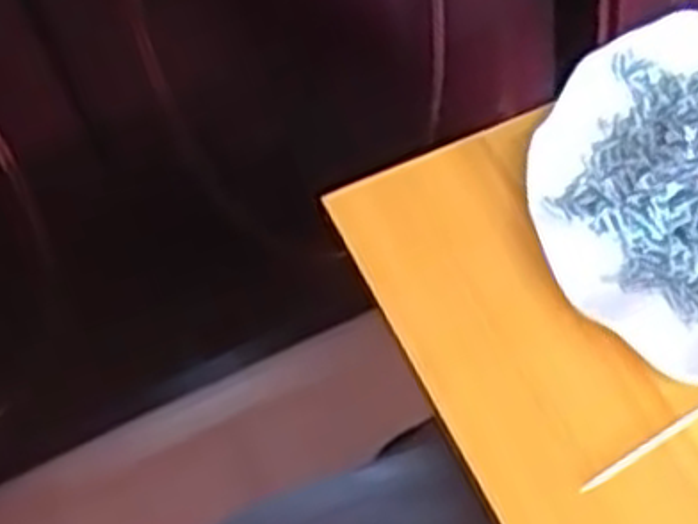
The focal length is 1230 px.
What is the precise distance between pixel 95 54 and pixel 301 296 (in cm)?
28.7

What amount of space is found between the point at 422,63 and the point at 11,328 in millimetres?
338

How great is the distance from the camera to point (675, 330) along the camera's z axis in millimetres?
441

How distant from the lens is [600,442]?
1.425ft

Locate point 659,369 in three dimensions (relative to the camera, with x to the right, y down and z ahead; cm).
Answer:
(11.1, 3.8, 43.0)

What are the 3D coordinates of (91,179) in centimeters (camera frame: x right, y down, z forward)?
(-16.3, -5.3, 81.7)

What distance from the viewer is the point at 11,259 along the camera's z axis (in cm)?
84.1

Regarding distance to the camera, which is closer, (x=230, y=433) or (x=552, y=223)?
(x=552, y=223)

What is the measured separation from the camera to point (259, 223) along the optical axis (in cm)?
89.2

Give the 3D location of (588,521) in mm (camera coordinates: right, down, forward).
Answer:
(83, 90, 419)

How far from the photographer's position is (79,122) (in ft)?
2.574

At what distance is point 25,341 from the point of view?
0.900 m

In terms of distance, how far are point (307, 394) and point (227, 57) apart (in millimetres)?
355

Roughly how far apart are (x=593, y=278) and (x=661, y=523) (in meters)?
0.096

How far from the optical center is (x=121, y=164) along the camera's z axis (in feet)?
2.681

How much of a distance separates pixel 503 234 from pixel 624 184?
0.170 feet

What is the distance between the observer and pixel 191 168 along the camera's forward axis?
0.840 m

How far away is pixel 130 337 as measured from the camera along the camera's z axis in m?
0.941

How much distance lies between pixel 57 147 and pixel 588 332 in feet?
1.444
